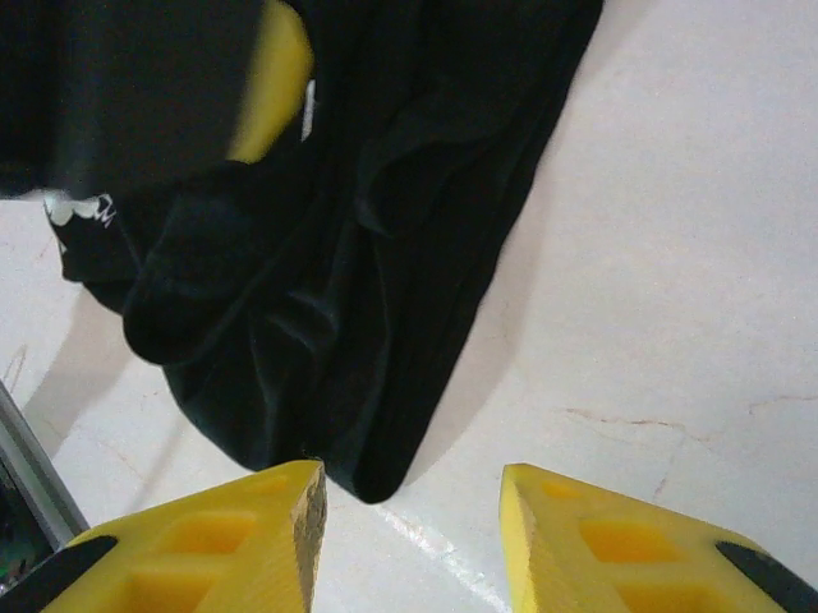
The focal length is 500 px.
Gripper aimed at the shirt at [371, 466], within 5 cm? (Y/N)
N
Does the TCP fall short of the shirt at [371, 466] after 4.4 cm along its heading? (Y/N)
Y
